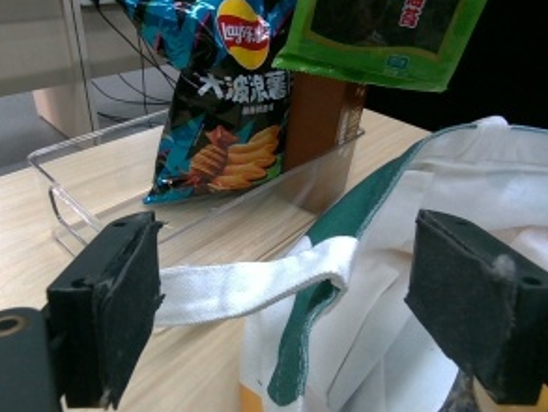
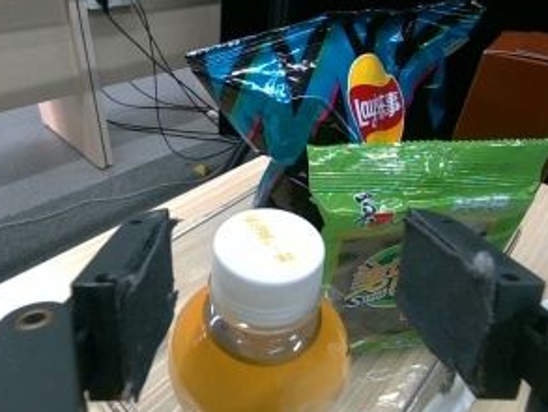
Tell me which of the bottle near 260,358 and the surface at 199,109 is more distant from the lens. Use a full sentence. Between the bottle near 260,358 and the surface at 199,109, the more distant from the lens is the surface at 199,109.
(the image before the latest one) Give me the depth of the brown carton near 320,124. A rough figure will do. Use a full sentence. The camera sees the brown carton near 320,124 at a depth of 355 millimetres.
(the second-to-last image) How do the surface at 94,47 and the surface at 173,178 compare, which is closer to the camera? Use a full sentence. Of the surface at 94,47 and the surface at 173,178, nearest the camera position is the surface at 173,178.
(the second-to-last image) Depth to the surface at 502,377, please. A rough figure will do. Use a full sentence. From the lens, the surface at 502,377 is about 71 millimetres away.
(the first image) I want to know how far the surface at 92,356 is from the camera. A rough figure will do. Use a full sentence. The z-distance from the camera to the surface at 92,356 is 67 millimetres.
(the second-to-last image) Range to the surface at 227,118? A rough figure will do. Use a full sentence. Relative to the camera, the surface at 227,118 sits at a depth of 338 millimetres.
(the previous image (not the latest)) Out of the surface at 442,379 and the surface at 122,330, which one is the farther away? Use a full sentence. Of the surface at 442,379 and the surface at 122,330, the more distant from the viewpoint is the surface at 442,379.
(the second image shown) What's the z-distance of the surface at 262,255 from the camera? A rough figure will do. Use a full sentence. Along the camera's viewing axis, the surface at 262,255 is 103 millimetres out.
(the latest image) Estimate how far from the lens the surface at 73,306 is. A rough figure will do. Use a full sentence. The z-distance from the camera to the surface at 73,306 is 65 millimetres.
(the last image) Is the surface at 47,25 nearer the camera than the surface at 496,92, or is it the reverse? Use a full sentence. Between the surface at 47,25 and the surface at 496,92, the lens is nearest to the surface at 496,92.
